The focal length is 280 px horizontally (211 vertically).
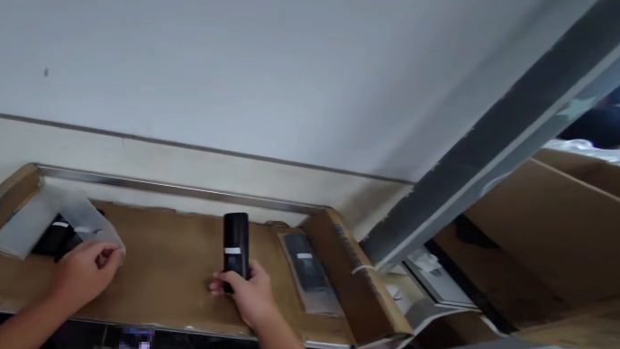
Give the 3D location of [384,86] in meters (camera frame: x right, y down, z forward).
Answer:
(0.093, -0.166, 0.570)

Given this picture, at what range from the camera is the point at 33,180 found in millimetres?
388

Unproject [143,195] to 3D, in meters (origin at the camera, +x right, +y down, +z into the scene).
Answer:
(-0.322, 0.042, 0.526)

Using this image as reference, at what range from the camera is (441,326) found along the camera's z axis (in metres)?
1.418

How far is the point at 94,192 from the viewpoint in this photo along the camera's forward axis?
480mm

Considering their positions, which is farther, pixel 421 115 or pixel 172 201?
pixel 421 115

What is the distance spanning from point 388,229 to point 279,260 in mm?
194

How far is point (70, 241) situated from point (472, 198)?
61.5cm

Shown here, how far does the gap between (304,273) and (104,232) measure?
1.244ft

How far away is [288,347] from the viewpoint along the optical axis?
1.077 ft

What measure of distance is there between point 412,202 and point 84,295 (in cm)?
52.2

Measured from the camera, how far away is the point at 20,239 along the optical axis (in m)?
0.303

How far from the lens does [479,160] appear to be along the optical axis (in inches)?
20.40

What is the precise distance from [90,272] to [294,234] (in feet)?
1.425

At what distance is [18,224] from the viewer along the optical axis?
322mm

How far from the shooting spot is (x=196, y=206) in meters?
0.578

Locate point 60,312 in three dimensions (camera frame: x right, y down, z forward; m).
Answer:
(-0.269, 0.206, 0.220)

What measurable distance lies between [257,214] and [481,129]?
370mm

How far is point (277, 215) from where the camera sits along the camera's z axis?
0.667 metres
